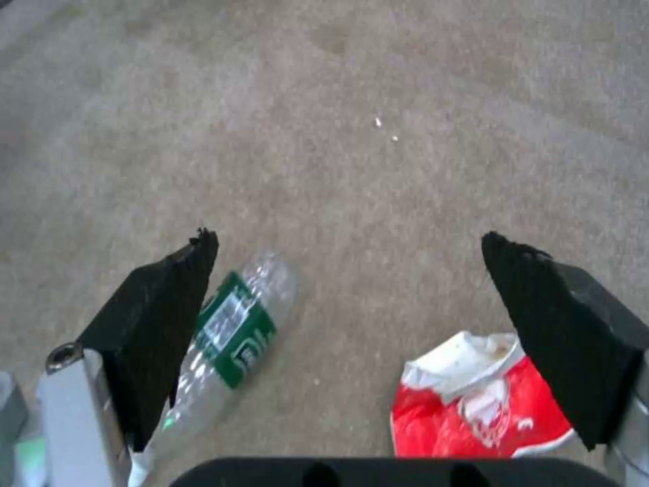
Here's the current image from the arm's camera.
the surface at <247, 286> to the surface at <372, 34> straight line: 400 mm
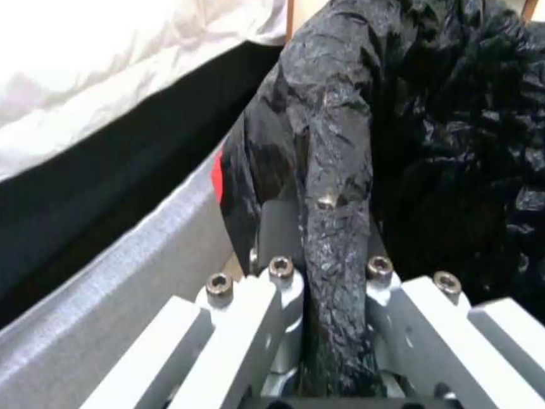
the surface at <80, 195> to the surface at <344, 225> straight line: 375 mm
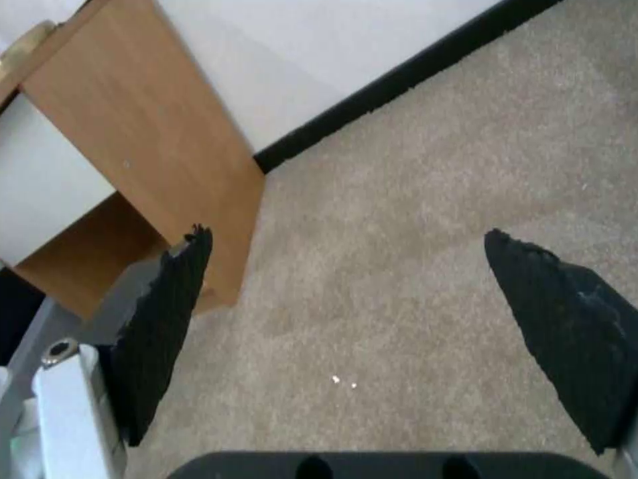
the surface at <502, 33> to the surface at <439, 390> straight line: 542 mm
